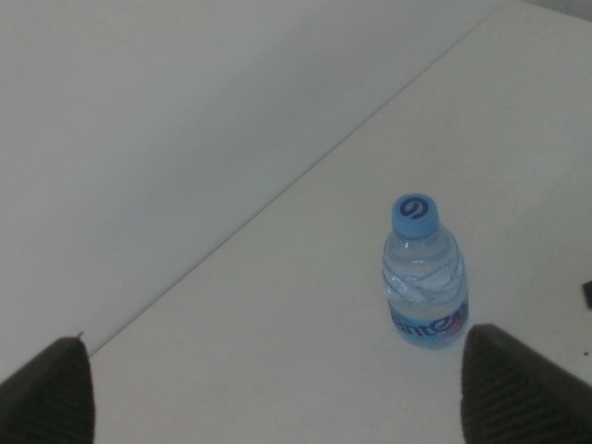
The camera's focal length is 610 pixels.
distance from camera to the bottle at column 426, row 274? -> ~44.3 centimeters.
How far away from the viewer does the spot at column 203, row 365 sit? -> ~59.7 centimeters.
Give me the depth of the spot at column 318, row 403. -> ~54.1 centimeters.
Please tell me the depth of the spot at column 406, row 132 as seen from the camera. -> ~71.4 centimeters.
